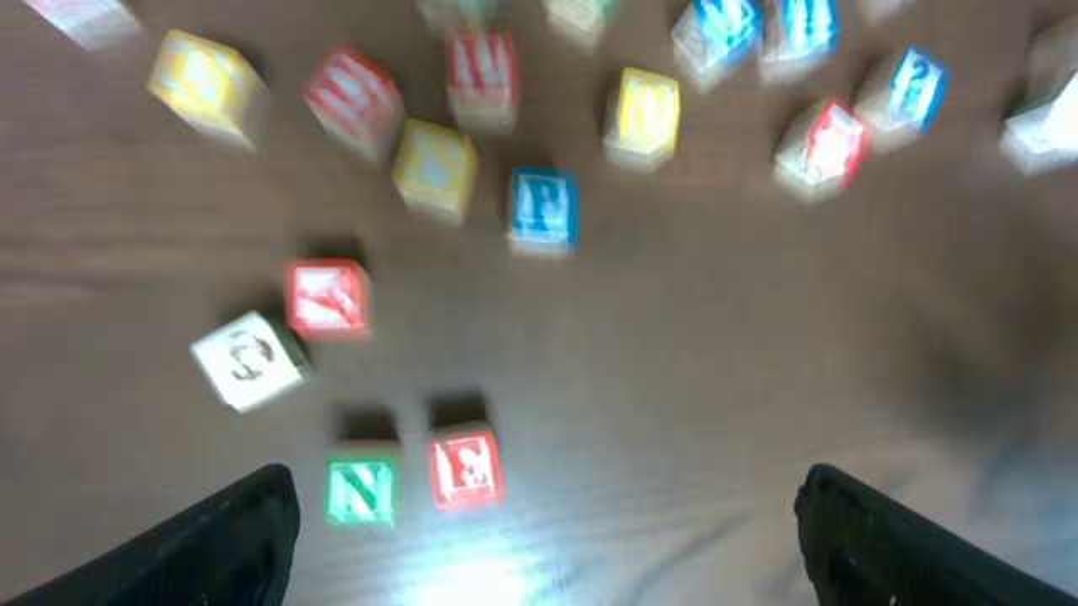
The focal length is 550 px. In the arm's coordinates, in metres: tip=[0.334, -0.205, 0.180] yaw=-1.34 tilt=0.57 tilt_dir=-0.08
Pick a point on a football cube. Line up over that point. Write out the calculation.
Football cube: at (435, 167)
Where the gripper would land: (470, 400)
Offset right in the picture ≈ -0.020 m
Offset up in the picture ≈ 0.107 m
Picture right, in the arm's axes = (cos(yaw), sin(yaw)) = (cos(-1.34), sin(-1.34)) = (0.229, -0.973)
Picture up, in the arm's axes = (-sin(yaw), cos(yaw)) = (0.973, 0.229)
Move = offset right × picture right + offset up × picture up = -0.020 × (0.229, -0.973) + 0.107 × (0.973, 0.229) = (0.100, 0.044) m
New position = tip + move = (0.334, -0.205) + (0.100, 0.044) = (0.434, -0.161) m
Length of the move = √(0.100² + 0.044²) = 0.109 m
Lined up before the move (within 0.02 m)? 0.109 ≥ 0.02, so no
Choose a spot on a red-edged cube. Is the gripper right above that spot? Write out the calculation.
Red-edged cube: at (465, 465)
Where the gripper would land: (470, 400)
Offset right in the picture ≈ -0.003 m
Offset up in the picture ≈ -0.026 m
Picture right, in the arm's axes = (cos(yaw), sin(yaw)) = (cos(-1.34), sin(-1.34)) = (0.229, -0.973)
Picture up, in the arm's axes = (-sin(yaw), cos(yaw)) = (0.973, 0.229)
Move = offset right × picture right + offset up × picture up = -0.003 × (0.229, -0.973) + (-0.026) × (0.973, 0.229) = (-0.026, -0.003) m
New position = tip + move = (0.334, -0.205) + (-0.026, -0.003) = (0.308, -0.208) m
Length of the move = √((-0.026)² + (-0.003)²) = 0.026 m
Lined up (within 0.02 m)? 0.026 ≥ 0.02, so no
